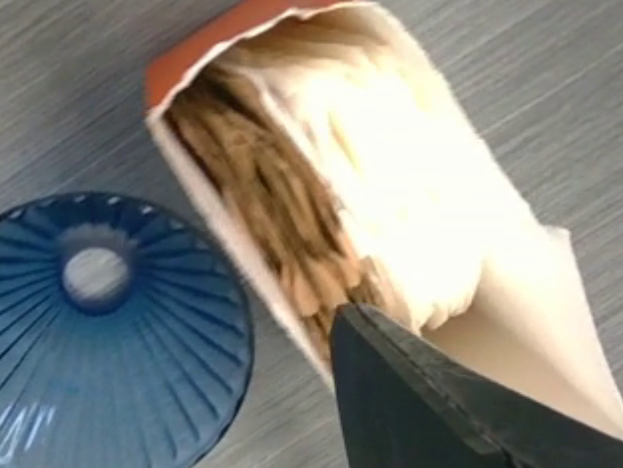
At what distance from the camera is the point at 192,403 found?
0.872 ft

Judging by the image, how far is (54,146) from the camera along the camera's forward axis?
11.83 inches

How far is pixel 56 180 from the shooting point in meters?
0.304

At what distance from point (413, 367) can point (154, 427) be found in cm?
17.0

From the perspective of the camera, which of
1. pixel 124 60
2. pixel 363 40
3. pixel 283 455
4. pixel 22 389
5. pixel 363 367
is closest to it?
pixel 363 367

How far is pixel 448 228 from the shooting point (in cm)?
22.7

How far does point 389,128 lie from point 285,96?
0.089 ft

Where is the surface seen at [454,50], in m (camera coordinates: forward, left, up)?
(0.325, -0.050, 0.067)

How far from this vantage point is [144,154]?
308 millimetres

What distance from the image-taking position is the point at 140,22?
0.975 ft

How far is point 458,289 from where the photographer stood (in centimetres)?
23.8

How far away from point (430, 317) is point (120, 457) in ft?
0.339

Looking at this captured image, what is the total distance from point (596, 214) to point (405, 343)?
0.250 meters

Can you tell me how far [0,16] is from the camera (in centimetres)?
28.6

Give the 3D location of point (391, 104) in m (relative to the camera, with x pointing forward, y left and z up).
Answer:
(0.213, -0.018, 0.031)

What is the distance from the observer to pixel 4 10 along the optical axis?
0.285 m

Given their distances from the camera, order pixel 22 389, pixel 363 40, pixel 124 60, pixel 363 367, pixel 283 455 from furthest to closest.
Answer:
pixel 283 455 > pixel 124 60 > pixel 22 389 > pixel 363 40 > pixel 363 367

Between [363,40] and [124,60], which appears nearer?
[363,40]

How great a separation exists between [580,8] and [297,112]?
6.71 inches

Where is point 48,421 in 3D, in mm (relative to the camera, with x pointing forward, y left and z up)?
(262, 83, -59)

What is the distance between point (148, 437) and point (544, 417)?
0.610ft
